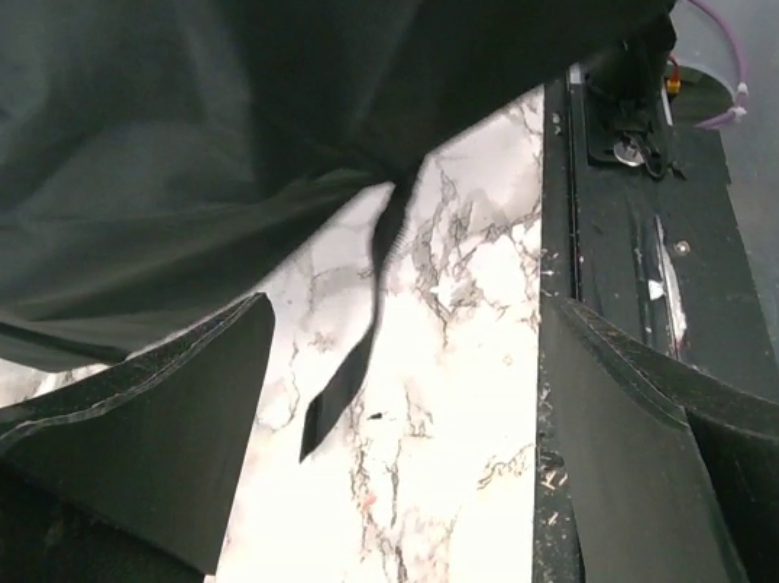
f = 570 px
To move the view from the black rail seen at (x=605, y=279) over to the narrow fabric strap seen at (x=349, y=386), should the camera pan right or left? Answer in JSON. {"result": "left"}
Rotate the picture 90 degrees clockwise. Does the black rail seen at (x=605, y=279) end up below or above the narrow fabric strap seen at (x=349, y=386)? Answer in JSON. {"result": "below"}
